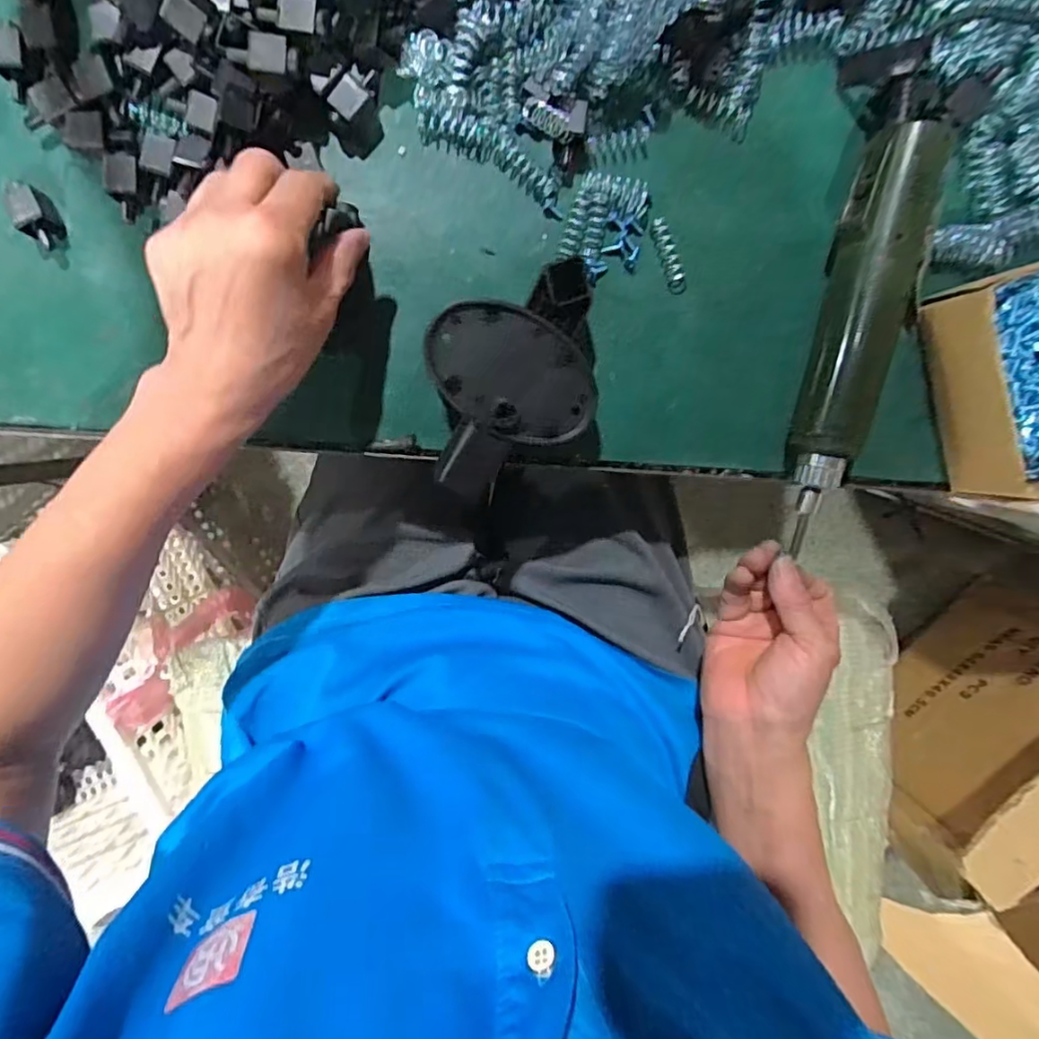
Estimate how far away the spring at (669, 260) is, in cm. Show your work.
Edge pixels: (654, 217), (681, 294)
True size across the view ≈ 4.8 cm
Size in the image = sqrt((681 - 654)^2 + (294 - 217)^2) = 82 px
Focal length ≈ 610 px
Depth = focal length * true size / size in the image = 610 * 4.8 / 82 = 35.7 cm
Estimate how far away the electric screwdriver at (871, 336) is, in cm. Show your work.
Edge pixels: (931, 80), (791, 555)
True size across the view ≈ 28.7 cm
Size in the image = sqrt((931 - 791)^2 + (555 - 80)^2) = 495 px
Depth = focal length * true size / size in the image = 610 * 28.7 / 495 = 35.4 cm
